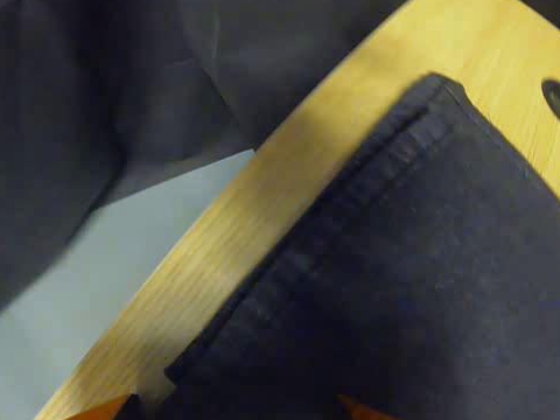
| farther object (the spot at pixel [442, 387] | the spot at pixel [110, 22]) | the spot at pixel [110, 22] |
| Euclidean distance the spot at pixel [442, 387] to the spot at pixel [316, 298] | 9 cm |
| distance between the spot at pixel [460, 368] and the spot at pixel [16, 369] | 106 cm |
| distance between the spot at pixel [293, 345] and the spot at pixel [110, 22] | 45 cm |
